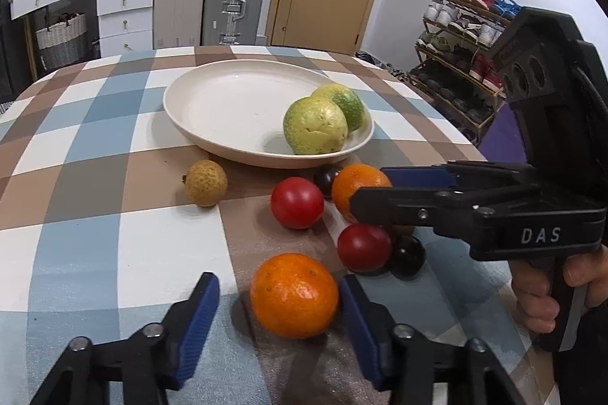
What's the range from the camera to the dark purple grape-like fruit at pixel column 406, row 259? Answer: About 7 inches.
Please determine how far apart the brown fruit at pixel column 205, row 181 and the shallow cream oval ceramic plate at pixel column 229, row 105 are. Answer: About 6 inches.
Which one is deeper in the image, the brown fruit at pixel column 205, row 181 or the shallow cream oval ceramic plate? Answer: The shallow cream oval ceramic plate.
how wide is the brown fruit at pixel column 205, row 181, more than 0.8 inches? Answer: Yes.
